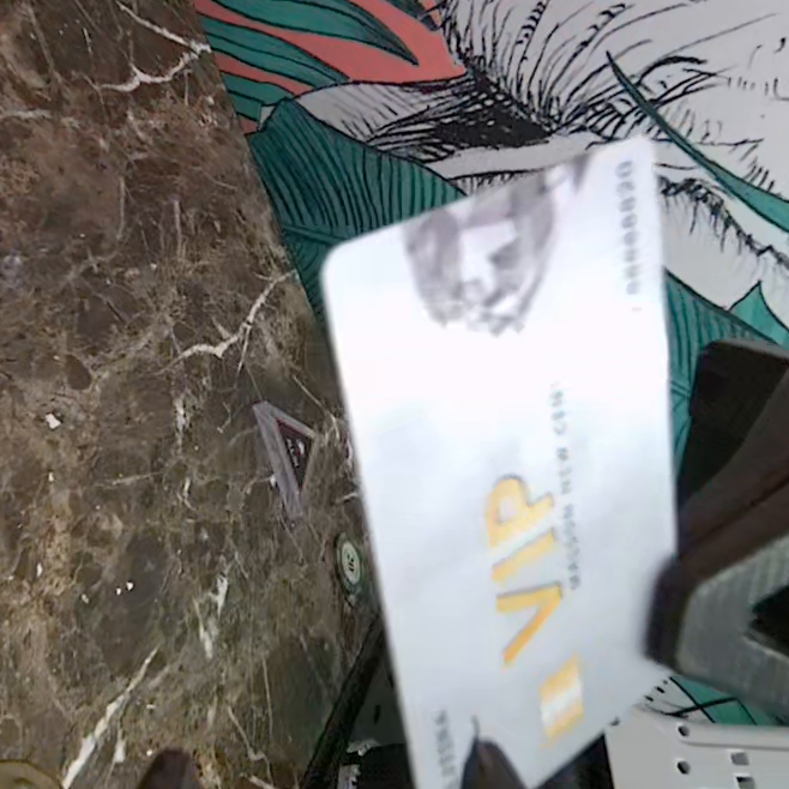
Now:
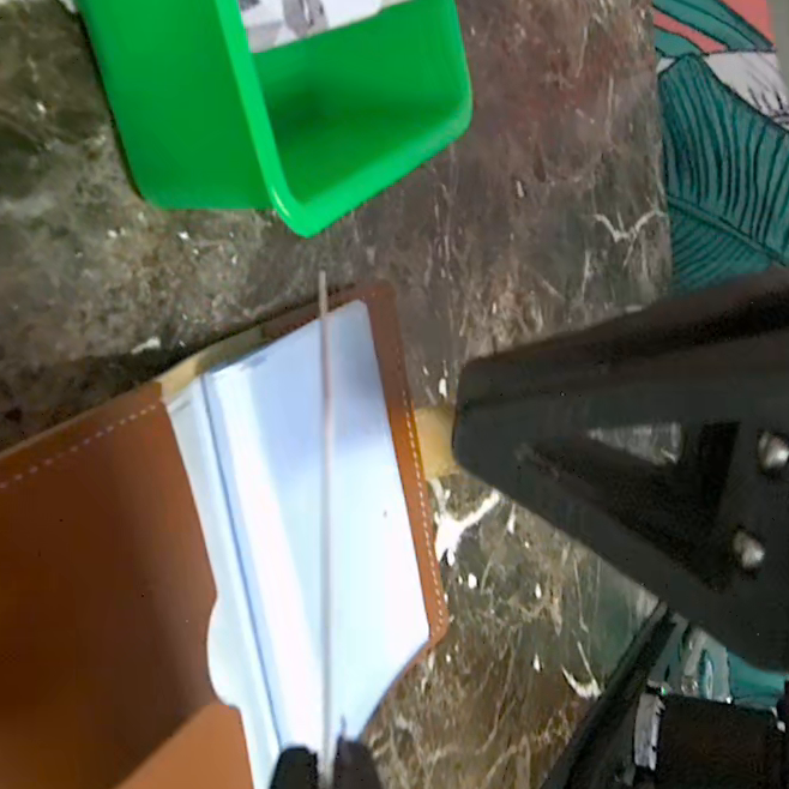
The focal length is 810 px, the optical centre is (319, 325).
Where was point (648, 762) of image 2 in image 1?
out of view
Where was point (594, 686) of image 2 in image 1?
out of view
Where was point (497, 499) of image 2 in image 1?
[91, 748]
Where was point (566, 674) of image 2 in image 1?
out of view
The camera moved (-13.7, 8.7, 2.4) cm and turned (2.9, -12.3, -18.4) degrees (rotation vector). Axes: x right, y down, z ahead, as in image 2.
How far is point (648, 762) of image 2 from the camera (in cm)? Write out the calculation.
Same point in image 1: out of view, so can't triangulate
Estimated depth ~ 39.6 cm
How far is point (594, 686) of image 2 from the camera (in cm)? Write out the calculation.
Same point in image 1: out of view, so can't triangulate
Estimated depth ~ 38.7 cm
